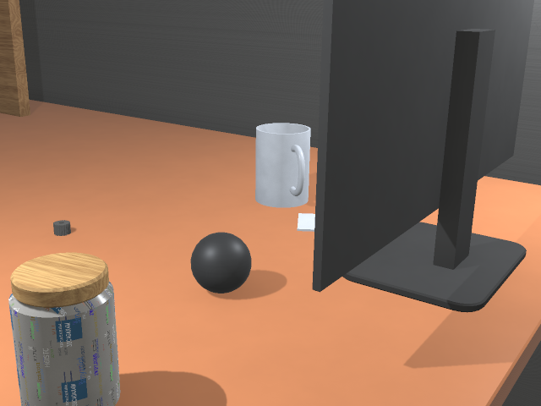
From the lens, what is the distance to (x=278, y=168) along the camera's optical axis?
3.242 ft

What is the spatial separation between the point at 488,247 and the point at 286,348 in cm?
35.3

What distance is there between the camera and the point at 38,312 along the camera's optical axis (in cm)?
46.3

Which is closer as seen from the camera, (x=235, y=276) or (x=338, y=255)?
(x=338, y=255)

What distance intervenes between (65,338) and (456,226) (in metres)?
0.46

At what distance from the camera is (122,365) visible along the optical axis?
58.2cm

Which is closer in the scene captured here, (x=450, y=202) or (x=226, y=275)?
(x=226, y=275)

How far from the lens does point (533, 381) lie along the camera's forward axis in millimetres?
1241

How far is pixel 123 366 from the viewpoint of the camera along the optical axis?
1.907 feet

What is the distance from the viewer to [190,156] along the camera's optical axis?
4.259ft

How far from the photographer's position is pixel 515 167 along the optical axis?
116.2cm

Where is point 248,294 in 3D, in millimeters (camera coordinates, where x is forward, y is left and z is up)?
(721, 24, -101)

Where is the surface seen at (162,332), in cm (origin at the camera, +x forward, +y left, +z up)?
(63.9, 10.5, -12.6)

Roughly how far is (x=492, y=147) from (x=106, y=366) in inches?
24.71

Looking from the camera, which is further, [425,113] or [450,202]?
[450,202]

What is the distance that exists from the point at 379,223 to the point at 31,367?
332 millimetres

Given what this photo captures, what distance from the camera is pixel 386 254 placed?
2.661 feet

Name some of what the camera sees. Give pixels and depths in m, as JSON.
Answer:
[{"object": "mug", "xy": [282, 164], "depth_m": 0.986}, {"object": "gear", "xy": [62, 227], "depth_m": 0.878}]
